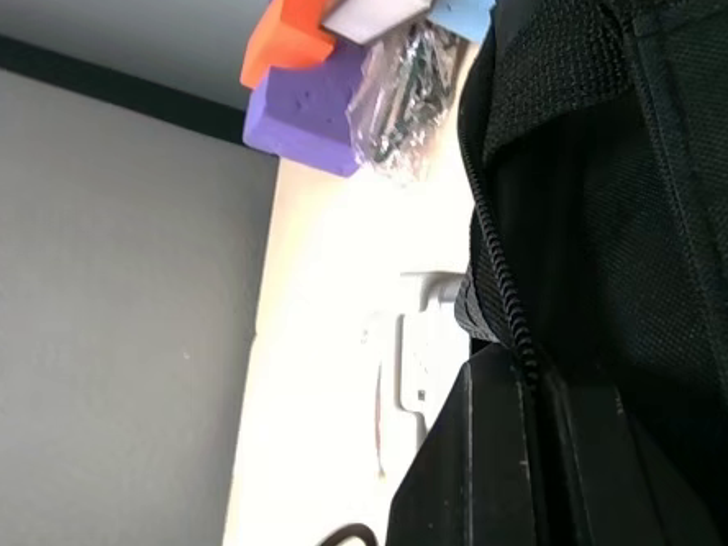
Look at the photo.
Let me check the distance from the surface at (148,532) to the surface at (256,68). 49.7 cm.
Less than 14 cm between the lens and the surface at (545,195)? Yes.
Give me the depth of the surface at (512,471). 6.5 cm.
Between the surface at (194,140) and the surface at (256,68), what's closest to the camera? The surface at (256,68).
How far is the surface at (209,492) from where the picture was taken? 73.8 cm.
